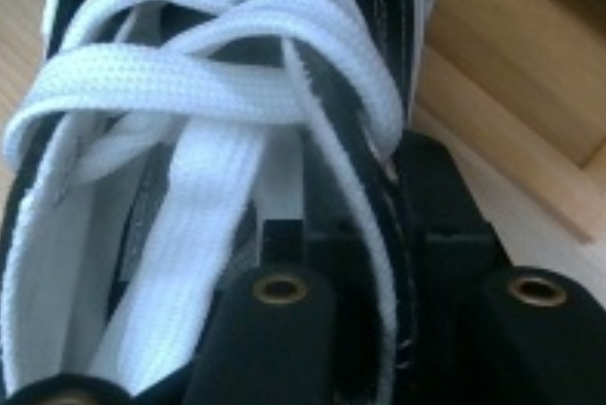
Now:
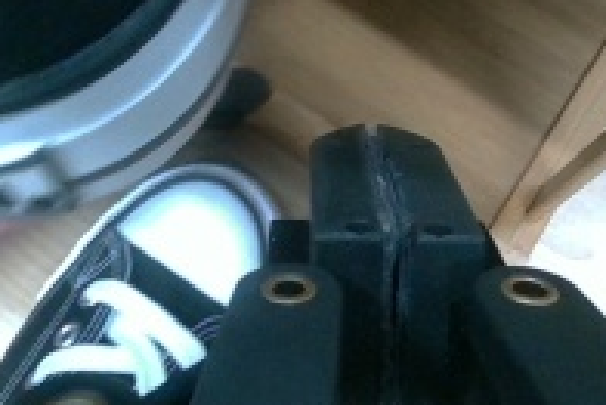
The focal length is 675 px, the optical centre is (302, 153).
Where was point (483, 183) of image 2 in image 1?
[581, 119]
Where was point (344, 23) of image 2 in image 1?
out of view
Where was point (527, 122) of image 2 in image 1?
out of view
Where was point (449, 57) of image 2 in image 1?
out of view
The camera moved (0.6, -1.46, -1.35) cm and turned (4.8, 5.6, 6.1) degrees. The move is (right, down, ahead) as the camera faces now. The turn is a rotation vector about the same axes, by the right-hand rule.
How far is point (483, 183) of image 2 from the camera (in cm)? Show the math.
Match in image 1: (581, 119)
Lens distortion: small
Corrected for the turn = (581, 119) rotated by (-4.8, -5.6, -6.1) degrees = (504, 151)
Shift in y = 151 - 183 = -32 px
Pixels from centre = 151 - 153 = -2 px
Depth = (focal length × move down - pixels from centre × move ahead) / shift = (675 × (-1.46) - (-2) × (-1.35)) / (-32) = (-985.5 - 2.7) / (-32) = -988.2 / (-32) = 30.9 cm
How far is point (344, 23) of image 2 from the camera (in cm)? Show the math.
Match in image 1: out of view, so can't triangulate
Estimated depth ≈ 34.0 cm
